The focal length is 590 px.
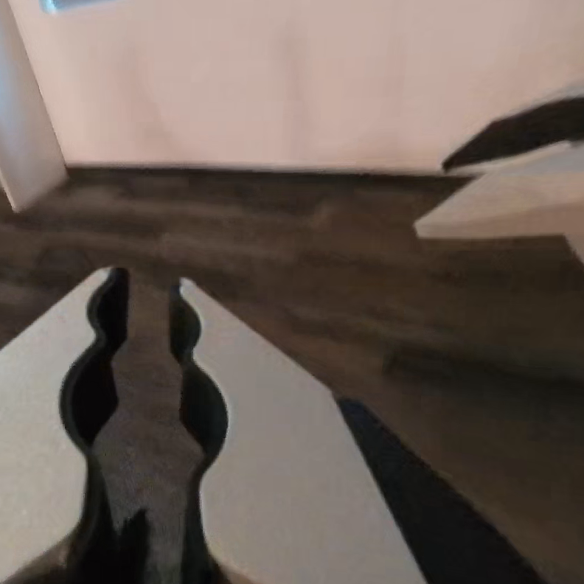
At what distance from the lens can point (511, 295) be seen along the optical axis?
1709 millimetres

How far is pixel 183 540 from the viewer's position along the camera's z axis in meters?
1.141

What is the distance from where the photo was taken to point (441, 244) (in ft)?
6.398

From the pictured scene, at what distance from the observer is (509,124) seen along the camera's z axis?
0.783 feet

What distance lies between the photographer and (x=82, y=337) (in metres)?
0.103
